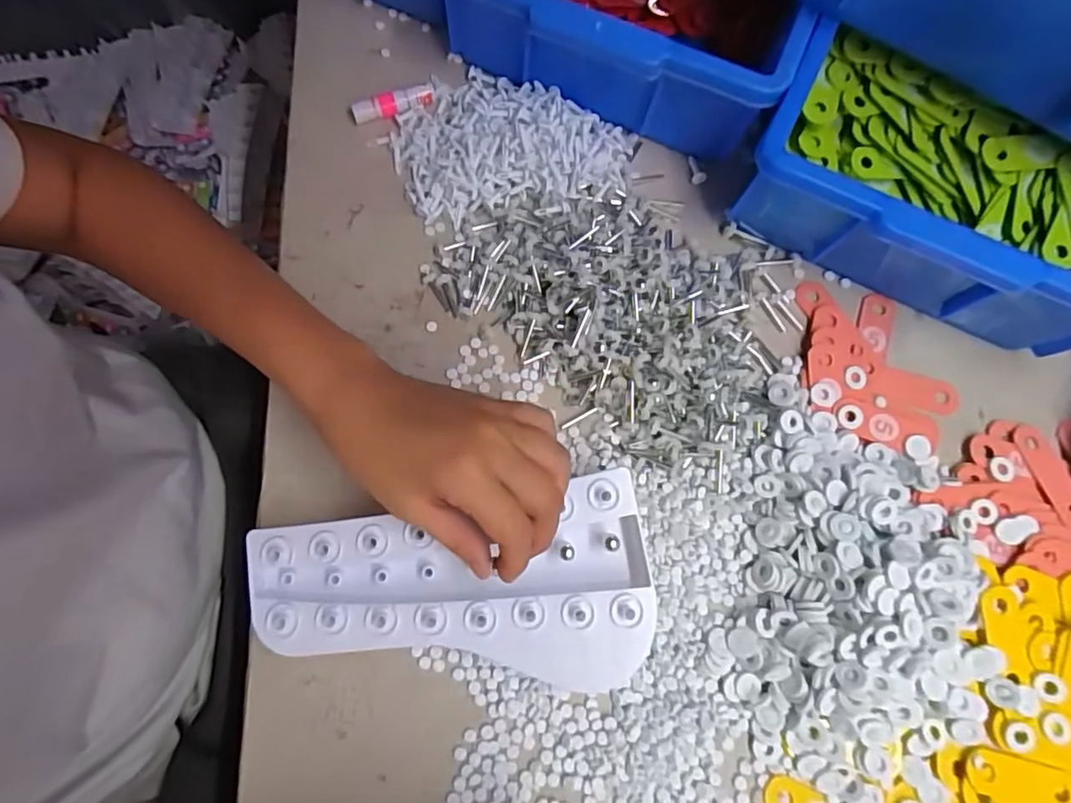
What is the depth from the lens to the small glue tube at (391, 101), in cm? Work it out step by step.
Opposite edges: (348, 112), (434, 95)
True size parallel to the image plane: about 6.8 cm
Size in pixels = sqrt((434 - 348)^2 + (112 - 95)^2) = 88 px
Focal length: about 580 px
Depth = focal length * true size / size in pixels = 580 * 6.8 / 88 = 44.8 cm
